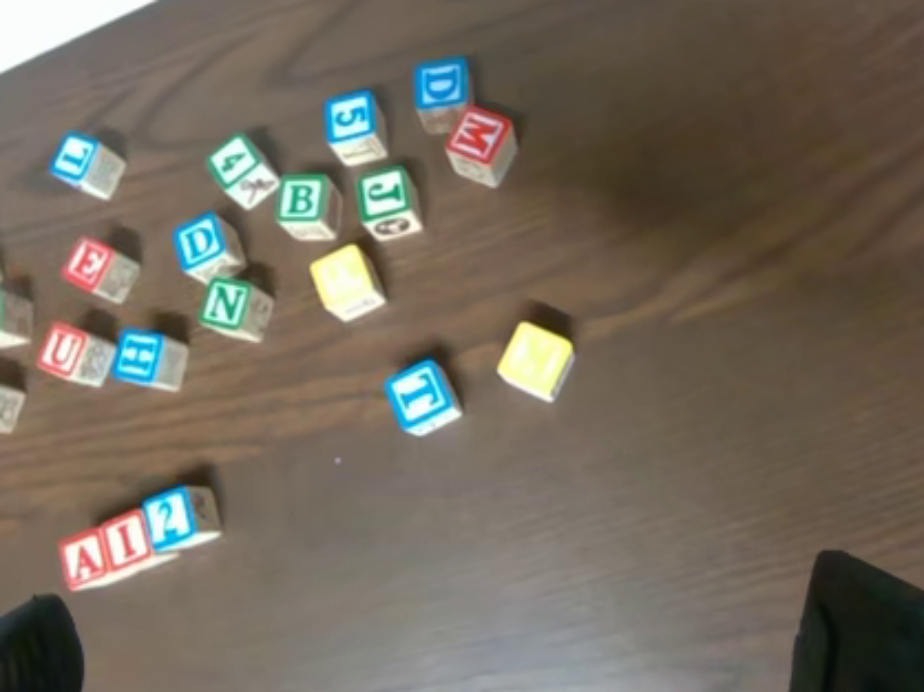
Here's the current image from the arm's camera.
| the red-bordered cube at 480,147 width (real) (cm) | 3.7 |
